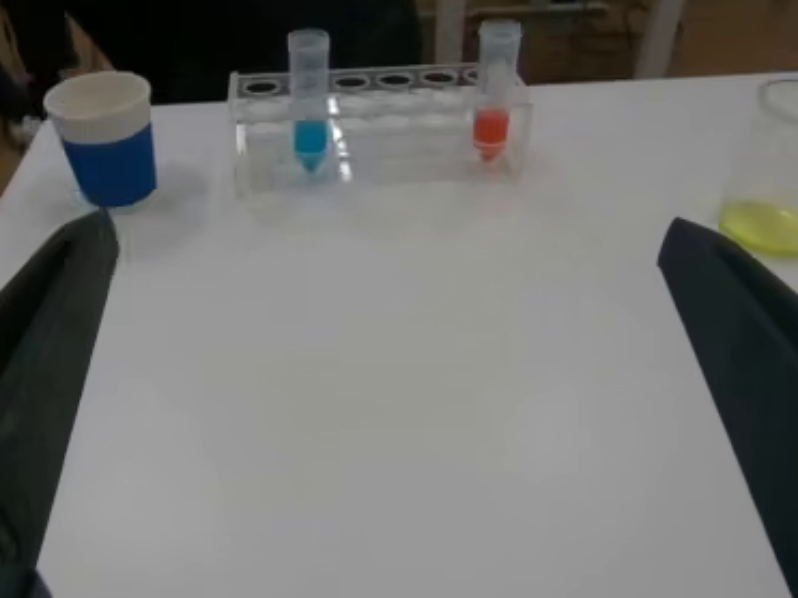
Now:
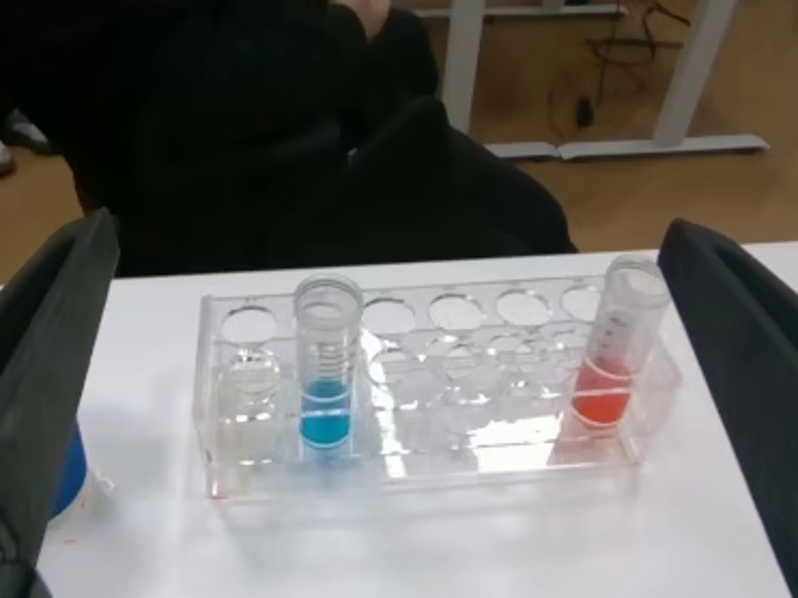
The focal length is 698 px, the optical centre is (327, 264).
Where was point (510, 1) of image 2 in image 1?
[500, 0]
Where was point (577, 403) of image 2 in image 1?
[475, 131]
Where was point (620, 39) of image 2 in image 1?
[602, 33]
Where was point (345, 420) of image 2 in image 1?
[322, 130]
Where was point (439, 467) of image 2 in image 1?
[387, 180]
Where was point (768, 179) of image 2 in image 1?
hidden
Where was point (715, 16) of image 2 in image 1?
out of view
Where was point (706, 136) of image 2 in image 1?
hidden
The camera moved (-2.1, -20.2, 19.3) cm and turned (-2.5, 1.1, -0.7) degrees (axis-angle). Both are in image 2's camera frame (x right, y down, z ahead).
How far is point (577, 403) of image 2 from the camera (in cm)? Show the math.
Match in image 1: (475, 131)
Lens distortion: small
Without the rotation = (475, 131) rotated by (2.5, -1.1, 0.7) degrees = (464, 101)
Parallax in y = 101 − 403 = -302 px
Pixels from centre = 101 − 264 = -163 px
Depth = (focal length × move down − pixels from centre × move ahead) / parallax = (698 × (-20.2) − (-163) × 19.3) / (-302) = (-14099.6 − (-3145.9)) / (-302) = -10953.7 / (-302) = 36.3 cm
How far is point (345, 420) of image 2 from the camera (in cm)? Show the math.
Match in image 1: (322, 130)
Lens distortion: small
Without the rotation = (322, 130) rotated by (2.5, -1.1, 0.7) degrees = (310, 98)
Parallax in y = 98 − 420 = -322 px
Pixels from centre = 98 − 264 = -166 px
Depth = (focal length × move down − pixels from centre × move ahead) / parallax = (698 × (-20.2) − (-166) × 19.3) / (-322) = (-14099.6 − (-3203.8)) / (-322) = -10895.8 / (-322) = 33.8 cm
